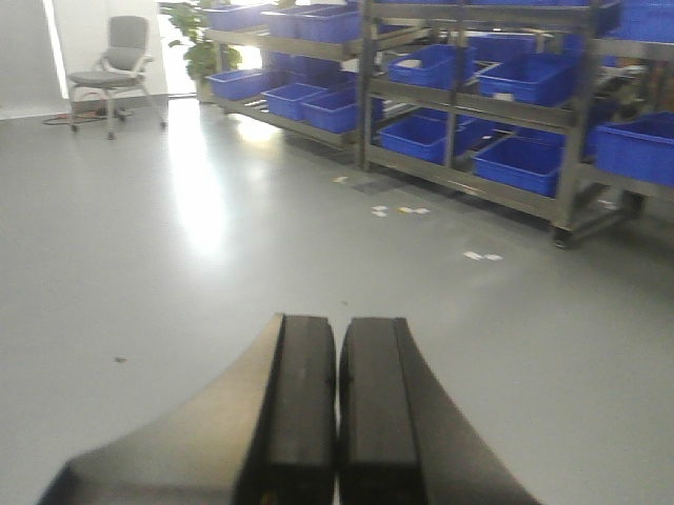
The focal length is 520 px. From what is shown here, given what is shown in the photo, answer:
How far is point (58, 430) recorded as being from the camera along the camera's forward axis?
1323 millimetres

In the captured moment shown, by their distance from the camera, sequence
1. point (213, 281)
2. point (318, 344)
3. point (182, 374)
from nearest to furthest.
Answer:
point (318, 344), point (182, 374), point (213, 281)

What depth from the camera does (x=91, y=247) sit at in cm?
229.0

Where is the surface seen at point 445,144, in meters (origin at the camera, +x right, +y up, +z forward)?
(0.636, 0.456, 2.783)

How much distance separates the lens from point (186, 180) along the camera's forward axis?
10.349 ft

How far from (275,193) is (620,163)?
1692mm

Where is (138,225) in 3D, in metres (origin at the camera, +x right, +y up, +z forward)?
(-0.908, 0.021, 2.520)

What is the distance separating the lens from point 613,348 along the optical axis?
1.619 meters

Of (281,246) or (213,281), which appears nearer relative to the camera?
(213,281)

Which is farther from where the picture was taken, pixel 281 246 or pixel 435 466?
pixel 281 246

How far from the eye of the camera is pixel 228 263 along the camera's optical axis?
7.093 feet

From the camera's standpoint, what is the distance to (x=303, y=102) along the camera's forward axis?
3.513 metres

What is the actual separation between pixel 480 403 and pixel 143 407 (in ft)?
2.964

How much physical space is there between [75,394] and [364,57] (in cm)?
241.1

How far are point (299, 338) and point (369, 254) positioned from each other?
2.149 m

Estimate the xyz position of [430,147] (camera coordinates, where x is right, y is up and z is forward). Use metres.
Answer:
(0.563, 0.448, 2.837)

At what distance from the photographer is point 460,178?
2.723m

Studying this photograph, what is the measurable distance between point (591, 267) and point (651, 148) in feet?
1.633

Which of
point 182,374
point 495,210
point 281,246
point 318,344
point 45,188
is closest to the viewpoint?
point 318,344

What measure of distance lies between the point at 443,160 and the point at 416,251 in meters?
0.792

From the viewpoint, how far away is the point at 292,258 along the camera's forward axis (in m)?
2.207

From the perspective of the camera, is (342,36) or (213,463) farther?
(342,36)

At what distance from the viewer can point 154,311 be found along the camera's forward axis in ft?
5.979
